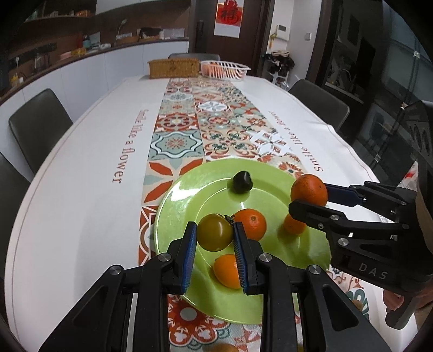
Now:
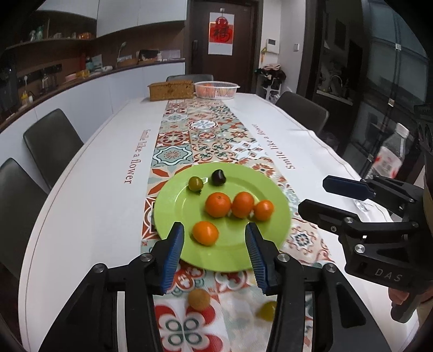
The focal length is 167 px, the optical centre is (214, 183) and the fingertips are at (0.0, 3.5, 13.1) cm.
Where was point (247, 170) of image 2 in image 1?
[274, 171]
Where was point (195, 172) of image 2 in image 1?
[210, 173]
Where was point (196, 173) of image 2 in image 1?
[211, 174]
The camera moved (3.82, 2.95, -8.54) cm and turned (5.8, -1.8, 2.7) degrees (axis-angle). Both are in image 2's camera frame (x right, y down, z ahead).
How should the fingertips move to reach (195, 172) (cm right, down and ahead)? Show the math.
In image 1: (210, 173)
Lens distortion: small
Without the rotation = (210, 173) rotated by (-5.8, 1.8, -2.7) degrees = (215, 190)
Disparity in x = 215 − 195 = 20 px
Pixels from centre = 215 − 214 = 1 px
Depth = (focal length × move right − pixels from centre × move ahead) ÷ disparity = (167 × 3.82 − 1 × (-8.54)) ÷ 20 = (637.94 − (-8.54)) ÷ 20 = 646.48 ÷ 20 = 32.3 cm
Right of the camera = (x − centre x) × depth ÷ focal length = (195 − 214) × 32.3 ÷ 167 = -3.7 cm
Down from the camera = (y − centre y) × depth ÷ focal length = (172 − 183) × 32.3 ÷ 167 = -2.1 cm
Offset = (right, down, depth) − fingertips = (-3.7, -2.1, 32.3) − (0.0, 3.5, 13.1) = (-3.7, -5.6, 19.2) cm
Is that point where the fingertips would close? no
